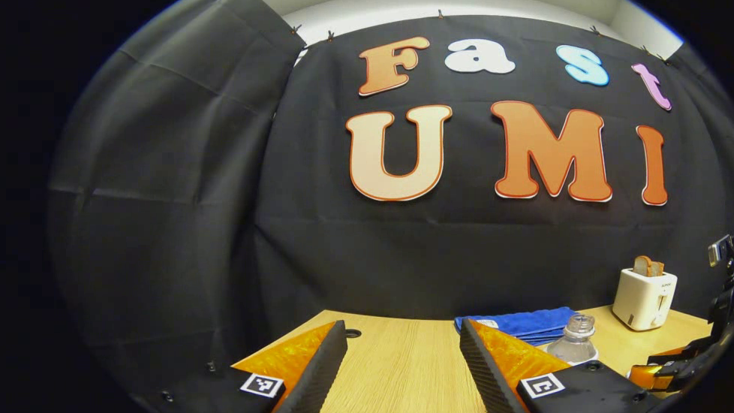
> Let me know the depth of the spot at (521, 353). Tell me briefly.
It's 0.077 m away.
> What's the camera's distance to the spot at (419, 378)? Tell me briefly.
The spot at (419, 378) sits about 0.326 m away.
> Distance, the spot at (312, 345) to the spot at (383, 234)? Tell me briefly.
0.581 m
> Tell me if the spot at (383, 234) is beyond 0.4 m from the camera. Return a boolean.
true
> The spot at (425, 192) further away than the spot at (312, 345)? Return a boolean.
true
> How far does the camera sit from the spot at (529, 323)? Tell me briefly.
Close to 0.451 m.
